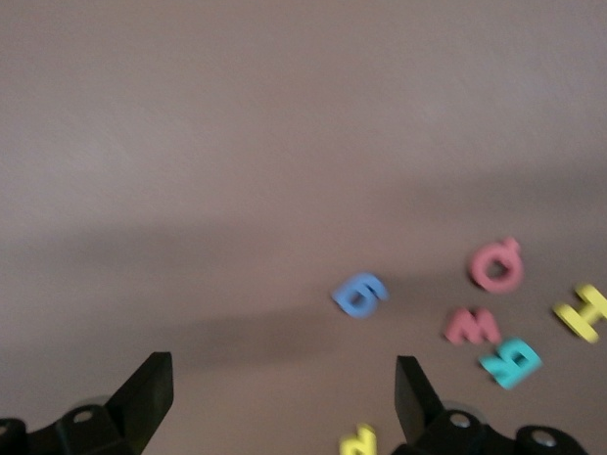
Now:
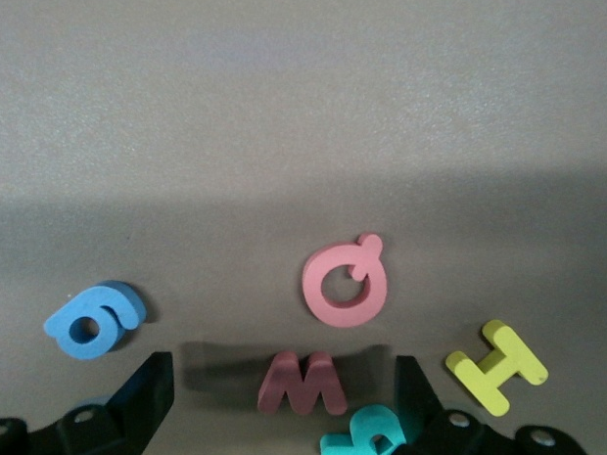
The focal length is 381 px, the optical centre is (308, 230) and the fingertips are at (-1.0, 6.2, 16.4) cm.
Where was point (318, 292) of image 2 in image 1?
[482, 273]
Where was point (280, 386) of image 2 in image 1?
[459, 328]
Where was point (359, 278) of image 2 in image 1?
[506, 265]
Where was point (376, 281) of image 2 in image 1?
[516, 266]
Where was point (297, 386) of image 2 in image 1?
[470, 327]
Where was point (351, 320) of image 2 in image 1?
[503, 288]
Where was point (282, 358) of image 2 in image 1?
[460, 312]
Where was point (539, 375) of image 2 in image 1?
out of view
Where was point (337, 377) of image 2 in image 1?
[494, 321]
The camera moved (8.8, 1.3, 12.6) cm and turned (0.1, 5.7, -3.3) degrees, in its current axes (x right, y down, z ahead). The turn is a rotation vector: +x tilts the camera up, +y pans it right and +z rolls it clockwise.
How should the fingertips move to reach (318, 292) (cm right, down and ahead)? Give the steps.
In image 1: (482, 273)
Lens distortion: small
Without the rotation = (482, 273) rotated by (-0.1, -5.7, 3.3) degrees = (435, 281)
Shift in x = 435 - 318 = 117 px
Pixels from centre = 435 - 308 = 127 px
Depth = (focal length · move right - pixels from centre · move ahead) / shift = (381 · 8.8 - 127 · 12.6) / 117 = (3352.8 - 1600.2) / 117 = 1752.6 / 117 = 15.0 cm
Right of the camera = (x - centre x) · depth / focal length = (318 - 308) · 15.0 / 381 = 0.4 cm
Down from the camera = (y - centre y) · depth / focal length = (292 - 230) · 15.0 / 381 = 2.4 cm
From the fingertips = (right, down, depth) - fingertips = (0.4, 2.4, 15.0) - (-1.0, 6.2, 16.4) = (1.4, -3.8, -1.4) cm
Between the fingers? no
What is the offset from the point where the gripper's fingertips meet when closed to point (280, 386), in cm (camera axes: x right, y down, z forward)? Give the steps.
In image 1: (459, 328)
Lens distortion: small
Without the rotation = (459, 328) rotated by (-0.1, -5.7, 3.3) degrees = (411, 333)
Shift in x = 411 - 280 = 131 px
Pixels from centre = 411 - 308 = 103 px
Depth = (focal length · move right - pixels from centre · move ahead) / shift = (381 · 8.8 - 103 · 12.6) / 131 = (3352.8 - 1297.8) / 131 = 2055 / 131 = 15.7 cm
Right of the camera = (x - centre x) · depth / focal length = (280 - 308) · 15.7 / 381 = -1.2 cm
Down from the camera = (y - centre y) · depth / focal length = (386 - 230) · 15.7 / 381 = 6.4 cm
From the fingertips = (right, down, depth) - fingertips = (-1.2, 6.4, 15.7) - (-1.0, 6.2, 16.4) = (-0.2, 0.2, -0.7) cm
Between the fingers? yes
